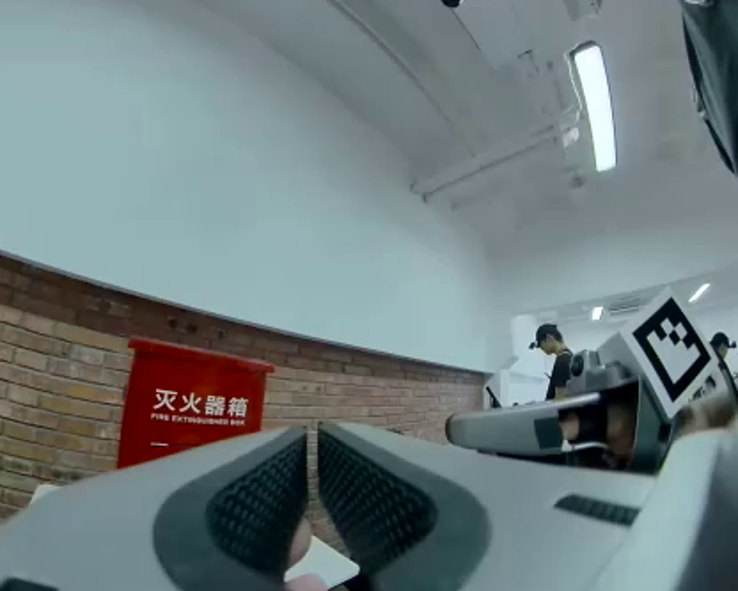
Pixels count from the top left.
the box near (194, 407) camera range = 48.5cm
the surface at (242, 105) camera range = 101.8cm
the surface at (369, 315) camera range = 145.5cm
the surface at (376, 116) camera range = 183.2cm
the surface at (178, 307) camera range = 81.2cm
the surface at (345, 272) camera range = 136.1cm
